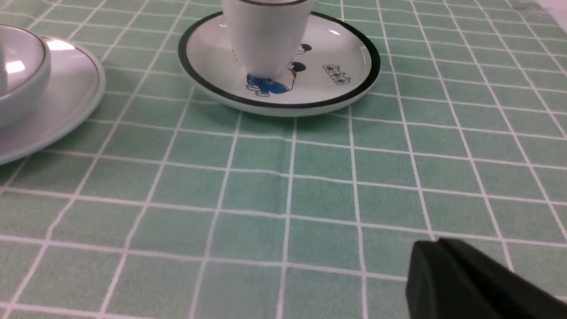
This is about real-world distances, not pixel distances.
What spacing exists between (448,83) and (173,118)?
27.0 cm

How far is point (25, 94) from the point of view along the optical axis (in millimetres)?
272

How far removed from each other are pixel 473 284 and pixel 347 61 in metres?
0.338

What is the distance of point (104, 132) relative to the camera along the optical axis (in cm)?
31.7

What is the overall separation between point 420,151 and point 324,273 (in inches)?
5.72

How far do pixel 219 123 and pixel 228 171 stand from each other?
0.057 meters

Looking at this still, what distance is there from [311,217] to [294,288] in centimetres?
5.4

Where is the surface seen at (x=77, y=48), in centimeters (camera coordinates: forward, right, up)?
(36.2, -19.2, 10.6)

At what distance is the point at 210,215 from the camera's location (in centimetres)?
26.7

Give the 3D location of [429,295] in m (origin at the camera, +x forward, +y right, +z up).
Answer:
(0.087, 0.030, -0.028)

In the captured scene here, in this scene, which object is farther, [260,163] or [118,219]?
[260,163]

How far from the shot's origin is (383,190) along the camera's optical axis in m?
0.296

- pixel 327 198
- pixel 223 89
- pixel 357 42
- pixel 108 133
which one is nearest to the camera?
pixel 327 198

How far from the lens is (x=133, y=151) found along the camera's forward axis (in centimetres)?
30.5

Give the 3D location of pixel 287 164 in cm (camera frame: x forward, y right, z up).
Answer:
(30.8, -0.3, 0.2)

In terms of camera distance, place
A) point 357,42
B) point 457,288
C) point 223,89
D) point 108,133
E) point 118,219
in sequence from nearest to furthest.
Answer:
1. point 457,288
2. point 118,219
3. point 108,133
4. point 223,89
5. point 357,42

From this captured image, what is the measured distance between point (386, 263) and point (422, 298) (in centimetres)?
16.8

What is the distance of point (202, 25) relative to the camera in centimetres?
40.6

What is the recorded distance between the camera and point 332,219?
0.273 meters

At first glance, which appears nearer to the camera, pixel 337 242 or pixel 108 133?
pixel 337 242

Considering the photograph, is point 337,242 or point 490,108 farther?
point 490,108

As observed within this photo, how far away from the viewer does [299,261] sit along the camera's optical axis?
0.248 meters

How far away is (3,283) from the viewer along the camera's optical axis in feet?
0.736
